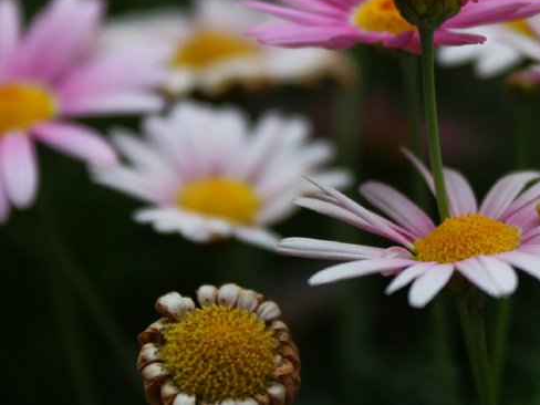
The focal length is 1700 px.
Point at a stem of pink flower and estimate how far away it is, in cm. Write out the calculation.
Position in the image: (432, 117)
Edge pixels: (423, 27), (443, 219)
Size in the image = √((443 − 423)² + (219 − 27)²) = 193 px
Physical size ≈ 2.9 cm
Depth = focal length × physical size ÷ size in the image = 1700 × 2.9 ÷ 193 = 25.5 cm
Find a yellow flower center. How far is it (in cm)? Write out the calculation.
Position in the image: (219, 353)
Edge pixels: (161, 349), (273, 359)
Size in the image = √((273 − 161)² + (359 − 349)²) = 112 px
Physical size ≈ 1.7 cm
Depth = focal length × physical size ÷ size in the image = 1700 × 1.7 ÷ 112 = 25.8 cm
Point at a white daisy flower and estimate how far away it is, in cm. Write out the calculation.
Position in the image: (219, 172)
Edge pixels: (93, 174), (343, 172)
Size in the image = √((343 − 93)² + (174 − 172)²) = 250 px
Physical size ≈ 5.0 cm
Depth = focal length × physical size ÷ size in the image = 1700 × 5.0 ÷ 250 = 34.0 cm
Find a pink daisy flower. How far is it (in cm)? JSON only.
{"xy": [478, 232], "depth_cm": 25.1}
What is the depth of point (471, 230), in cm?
25.2
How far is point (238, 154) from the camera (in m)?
0.349
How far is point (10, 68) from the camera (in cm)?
36.1
